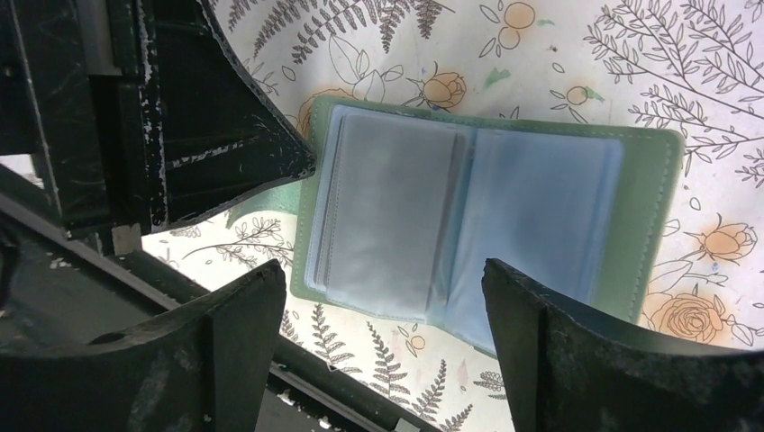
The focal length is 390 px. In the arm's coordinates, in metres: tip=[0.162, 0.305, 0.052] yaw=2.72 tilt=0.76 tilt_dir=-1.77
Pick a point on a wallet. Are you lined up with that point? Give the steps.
Wallet: at (441, 191)
Spot straight below the gripper: (400, 248)
Gap right in the picture ~ 0.020 m
Gap up in the picture ~ 0.027 m
Picture right, in the arm's axes = (cos(yaw), sin(yaw)) = (cos(2.72), sin(2.72)) = (-0.912, 0.409)
Picture up, in the arm's axes = (-sin(yaw), cos(yaw)) = (-0.409, -0.912)
Move = gap right * picture right + gap up * picture up = 0.020 * (-0.912, 0.409) + 0.027 * (-0.409, -0.912) = (-0.029, -0.016) m
Target = tip + move = (0.162, 0.305) + (-0.029, -0.016) = (0.133, 0.289) m
Length of the move = sqrt((-0.029)**2 + (-0.016)**2) = 0.033 m
Lined up (within 0.02 m)? 0.033 >= 0.02, so no
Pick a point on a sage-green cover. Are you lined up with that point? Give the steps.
Sage-green cover: at (653, 146)
Spot straight below the gripper: (400, 248)
Gap right in the picture ~ 0.087 m
Gap up in the picture ~ 0.045 m
Picture right, in the arm's axes = (cos(yaw), sin(yaw)) = (cos(2.72), sin(2.72)) = (-0.912, 0.409)
Picture up, in the arm's axes = (-sin(yaw), cos(yaw)) = (-0.409, -0.912)
Move = gap right * picture right + gap up * picture up = 0.087 * (-0.912, 0.409) + 0.045 * (-0.409, -0.912) = (-0.098, -0.005) m
Target = tip + move = (0.162, 0.305) + (-0.098, -0.005) = (0.064, 0.300) m
Length of the move = sqrt((-0.098)**2 + (-0.005)**2) = 0.098 m
Lined up (within 0.02 m)? 0.098 >= 0.02, so no
